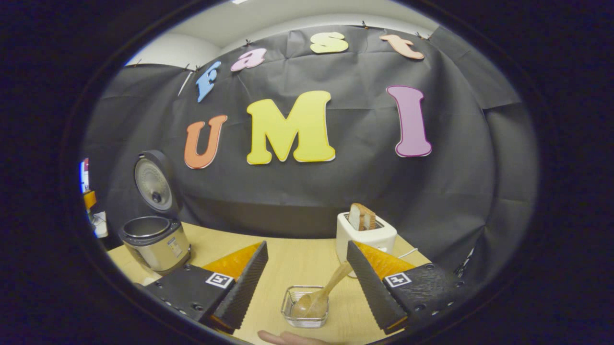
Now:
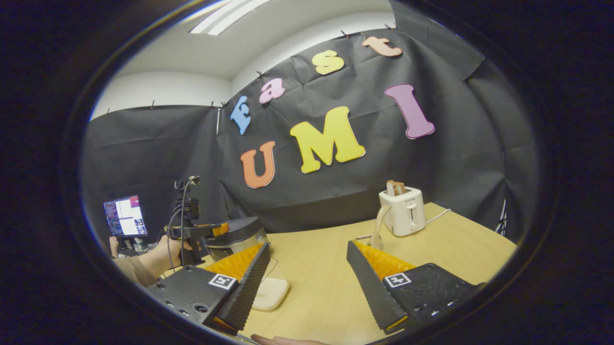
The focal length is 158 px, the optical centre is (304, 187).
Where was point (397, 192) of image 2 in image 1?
[363, 224]
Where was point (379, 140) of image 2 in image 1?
[357, 145]
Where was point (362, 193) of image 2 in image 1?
[316, 208]
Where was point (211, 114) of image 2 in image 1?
[180, 76]
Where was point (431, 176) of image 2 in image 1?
[406, 205]
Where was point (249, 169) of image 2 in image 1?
[192, 144]
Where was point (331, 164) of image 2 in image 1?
[285, 161]
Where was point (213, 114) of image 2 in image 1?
[182, 77]
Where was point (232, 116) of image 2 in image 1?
[198, 80]
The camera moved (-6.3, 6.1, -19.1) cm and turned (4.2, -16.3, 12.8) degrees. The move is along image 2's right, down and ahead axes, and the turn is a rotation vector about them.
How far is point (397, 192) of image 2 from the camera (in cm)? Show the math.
Match in image 1: (363, 224)
Lens distortion: too large to triangulate
Depth by eye ≈ 51.4 cm
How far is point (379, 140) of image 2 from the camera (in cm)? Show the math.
Match in image 1: (357, 145)
Lens distortion: too large to triangulate
Depth by eye ≈ 64.8 cm
